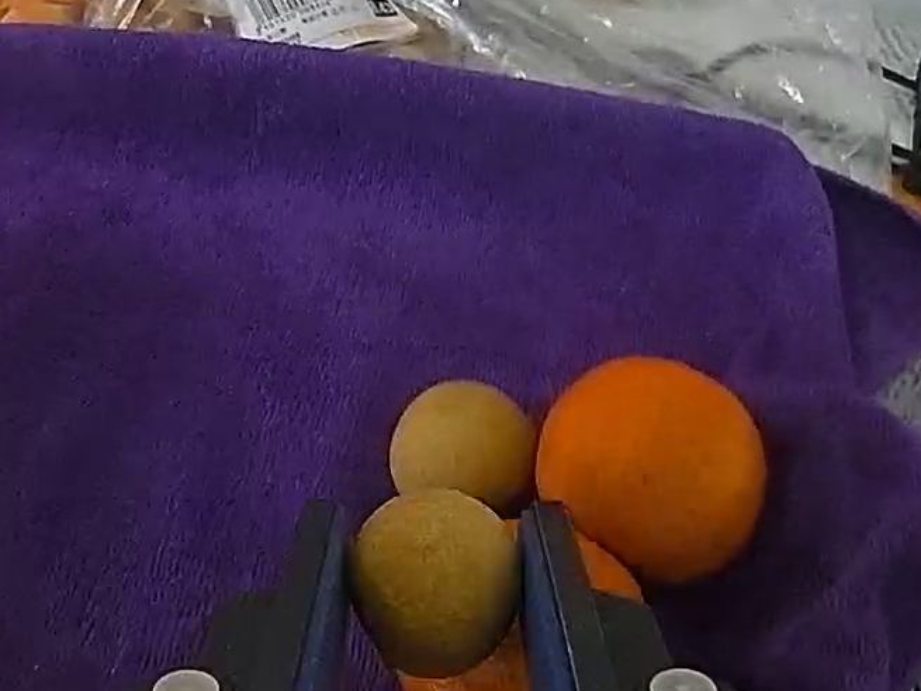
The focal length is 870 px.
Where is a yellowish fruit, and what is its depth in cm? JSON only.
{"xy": [435, 558], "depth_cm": 10.7}
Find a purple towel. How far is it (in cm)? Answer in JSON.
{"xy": [138, 297], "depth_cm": 19.9}
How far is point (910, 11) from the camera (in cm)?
34.9
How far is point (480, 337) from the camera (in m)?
0.19
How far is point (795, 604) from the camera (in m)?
0.13
